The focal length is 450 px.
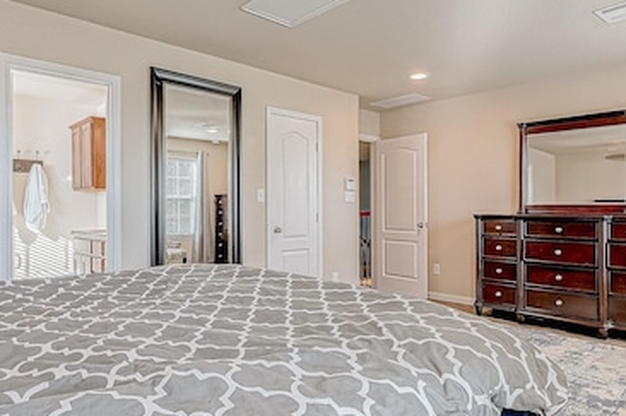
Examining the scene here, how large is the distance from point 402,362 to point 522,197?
4.20 metres

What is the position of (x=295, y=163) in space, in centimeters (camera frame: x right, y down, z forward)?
(-19, -46, 453)

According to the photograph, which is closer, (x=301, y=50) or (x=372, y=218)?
(x=301, y=50)

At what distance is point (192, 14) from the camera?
2969 mm

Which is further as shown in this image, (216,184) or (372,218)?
(372,218)

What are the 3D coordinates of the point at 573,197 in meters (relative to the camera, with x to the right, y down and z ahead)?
(2.53, -0.10, 4.39)

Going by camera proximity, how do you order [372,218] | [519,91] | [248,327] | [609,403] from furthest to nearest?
1. [372,218]
2. [519,91]
3. [609,403]
4. [248,327]

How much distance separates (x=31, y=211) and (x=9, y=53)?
2.90m

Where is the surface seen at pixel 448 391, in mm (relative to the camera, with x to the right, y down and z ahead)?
(286, 386, 955)

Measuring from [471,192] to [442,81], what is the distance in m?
1.34

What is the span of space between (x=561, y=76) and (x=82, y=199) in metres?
5.31

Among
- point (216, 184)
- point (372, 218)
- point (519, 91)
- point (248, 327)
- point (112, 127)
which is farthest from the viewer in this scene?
point (372, 218)

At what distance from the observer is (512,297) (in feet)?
14.4

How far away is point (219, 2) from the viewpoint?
2.79 m

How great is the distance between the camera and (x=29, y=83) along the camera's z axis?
4223 mm

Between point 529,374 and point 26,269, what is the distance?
577cm

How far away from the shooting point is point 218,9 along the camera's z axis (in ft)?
9.48

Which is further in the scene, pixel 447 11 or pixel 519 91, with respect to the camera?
pixel 519 91

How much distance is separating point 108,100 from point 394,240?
384 cm

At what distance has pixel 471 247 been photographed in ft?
16.9

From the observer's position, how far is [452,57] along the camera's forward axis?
3.85m

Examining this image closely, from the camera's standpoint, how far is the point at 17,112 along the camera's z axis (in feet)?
17.0

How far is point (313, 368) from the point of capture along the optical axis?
3.09 ft
